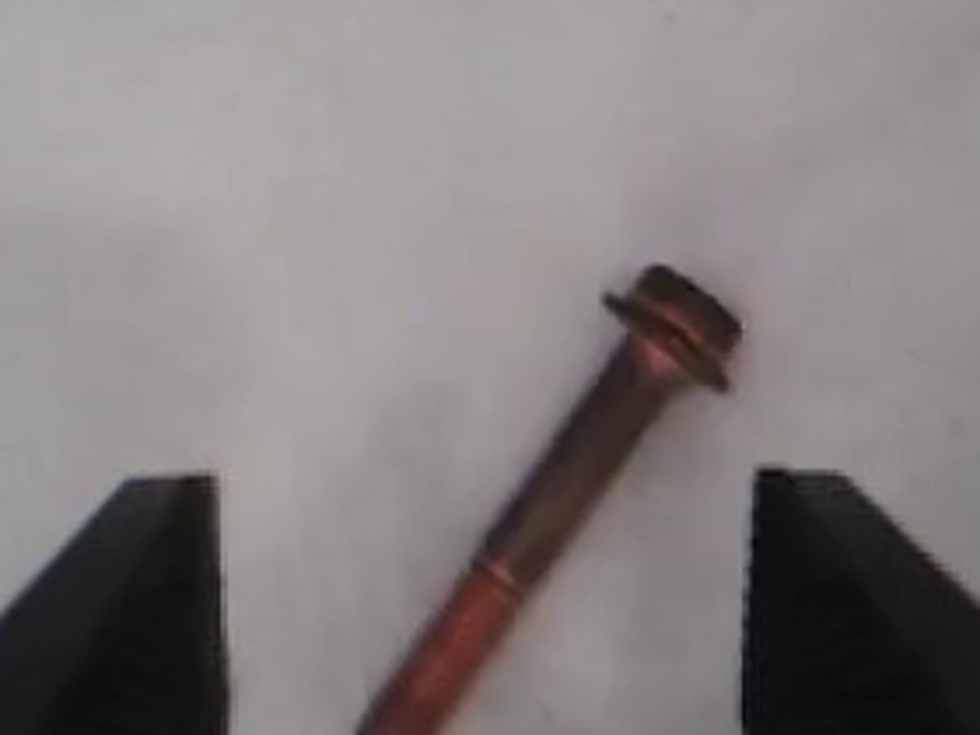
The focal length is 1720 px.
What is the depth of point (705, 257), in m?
0.227
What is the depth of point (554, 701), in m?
0.213
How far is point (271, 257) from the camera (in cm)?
23.8
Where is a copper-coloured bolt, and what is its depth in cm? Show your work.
Location: (533, 526)
Opposite edges: (369, 704), (709, 291)
Size in pixels = sqrt((709 - 369)^2 + (704 - 291)^2) = 535 px
Actual size ≈ 6.6 cm
Distance from the camera = focal length * actual size / size in pixels = 1720 * 6.6 / 535 = 21.2 cm
